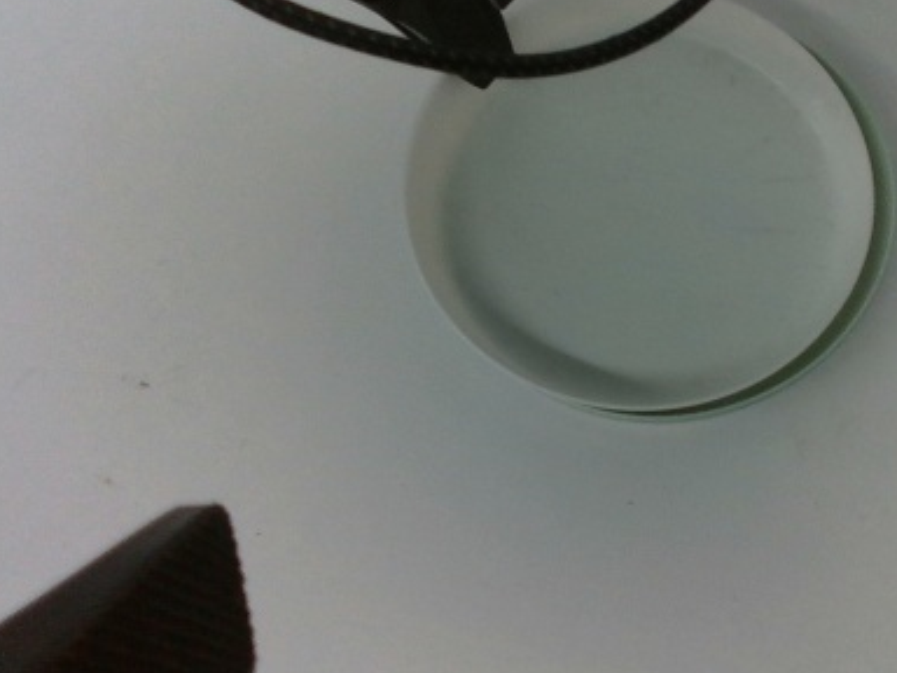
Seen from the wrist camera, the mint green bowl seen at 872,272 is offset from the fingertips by 9.3cm right.
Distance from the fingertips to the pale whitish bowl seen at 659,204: 33.4cm.
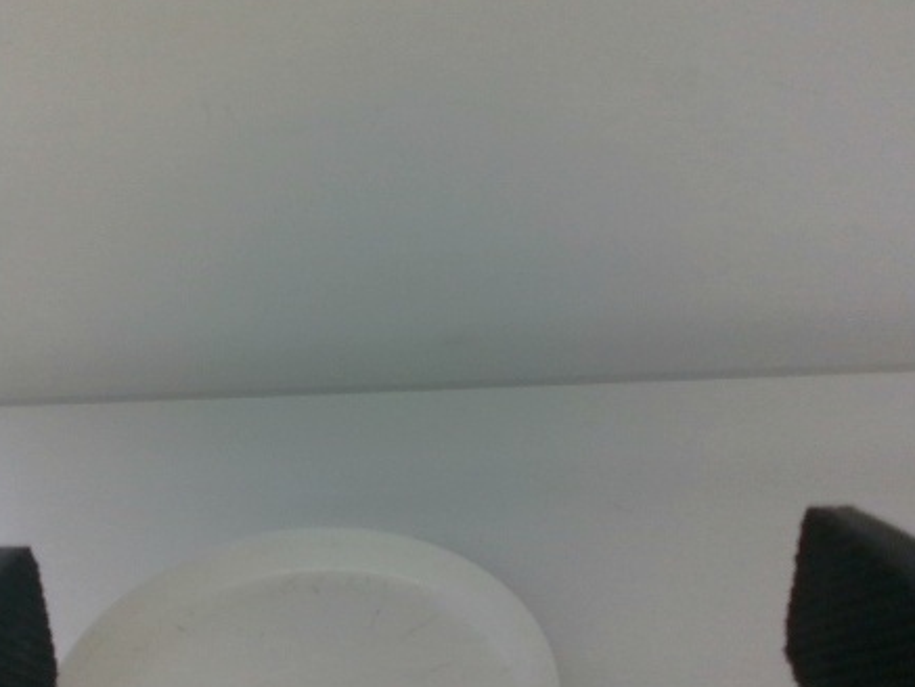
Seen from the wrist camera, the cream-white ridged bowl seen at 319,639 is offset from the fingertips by 2.9cm left.
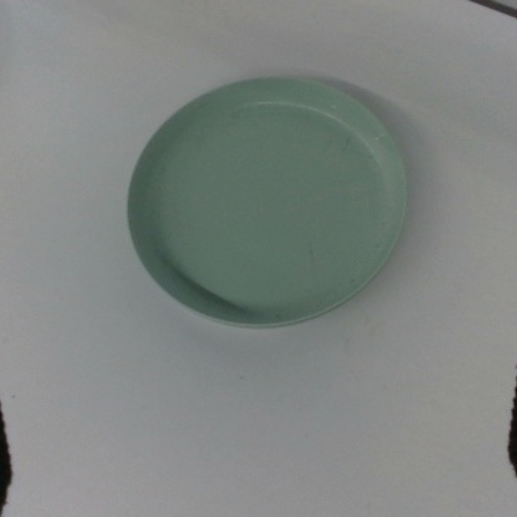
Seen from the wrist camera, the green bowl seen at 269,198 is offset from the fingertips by 1.6cm right.
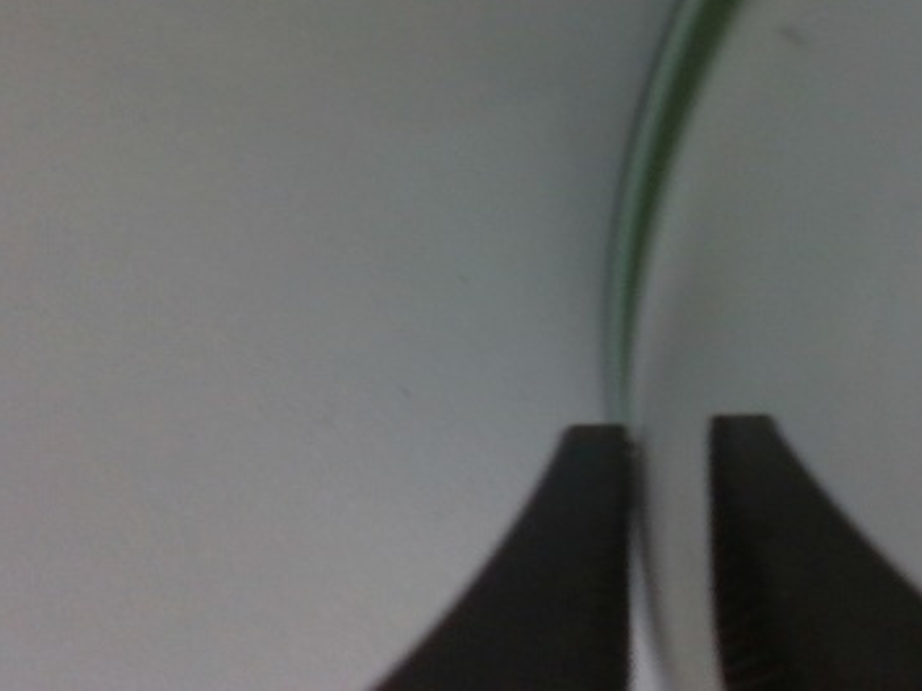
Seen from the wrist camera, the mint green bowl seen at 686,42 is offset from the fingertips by 0.4cm right.
